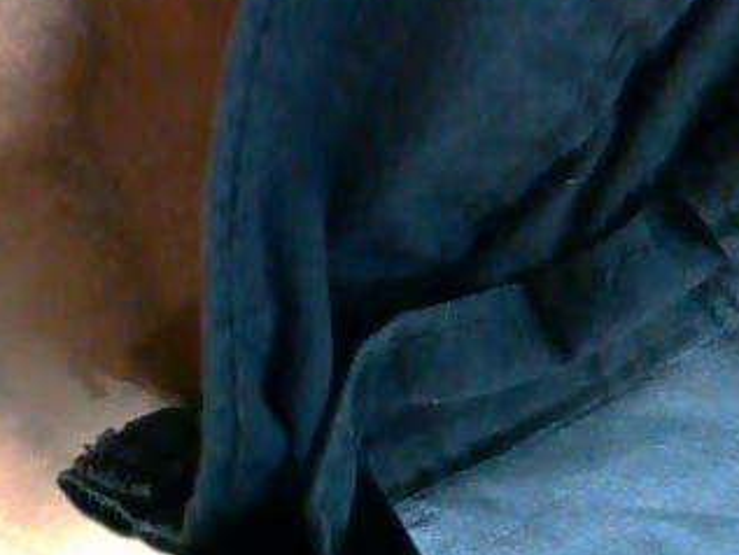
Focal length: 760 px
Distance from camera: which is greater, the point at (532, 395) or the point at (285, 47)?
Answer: the point at (532, 395)
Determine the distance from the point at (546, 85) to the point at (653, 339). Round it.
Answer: 4 centimeters
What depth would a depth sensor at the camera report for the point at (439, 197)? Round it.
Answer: 8 centimeters
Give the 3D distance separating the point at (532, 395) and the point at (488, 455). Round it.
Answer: 1 centimeter
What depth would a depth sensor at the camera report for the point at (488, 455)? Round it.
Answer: 10 centimeters
